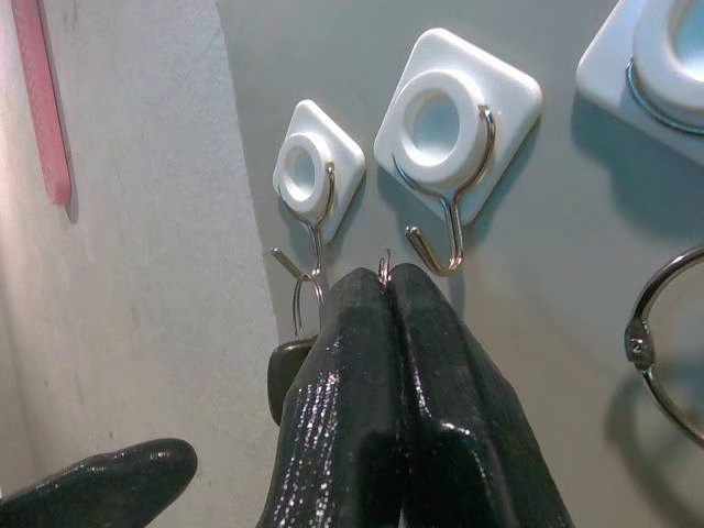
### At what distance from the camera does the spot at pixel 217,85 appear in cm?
21.7 cm or so.

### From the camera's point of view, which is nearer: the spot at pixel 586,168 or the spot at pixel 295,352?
The spot at pixel 586,168 is closest.

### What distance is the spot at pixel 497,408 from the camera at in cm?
Its depth is about 6.0 cm.

